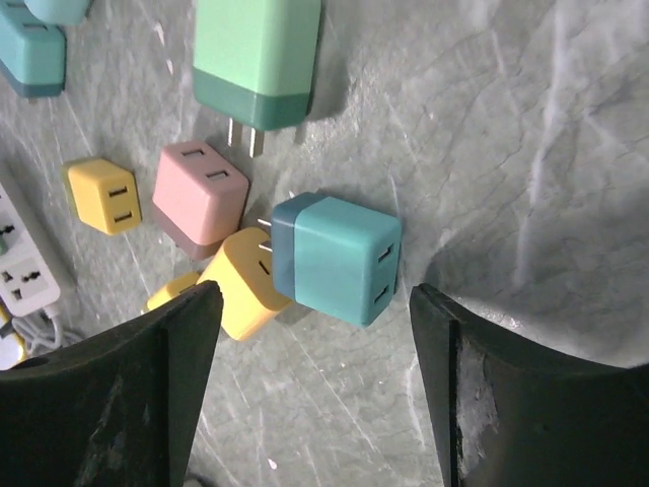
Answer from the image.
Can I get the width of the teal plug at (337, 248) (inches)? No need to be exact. 2
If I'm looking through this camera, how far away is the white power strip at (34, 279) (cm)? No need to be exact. 38
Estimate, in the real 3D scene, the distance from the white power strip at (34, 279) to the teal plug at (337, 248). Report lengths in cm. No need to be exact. 38
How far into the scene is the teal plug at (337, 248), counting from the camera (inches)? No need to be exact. 5
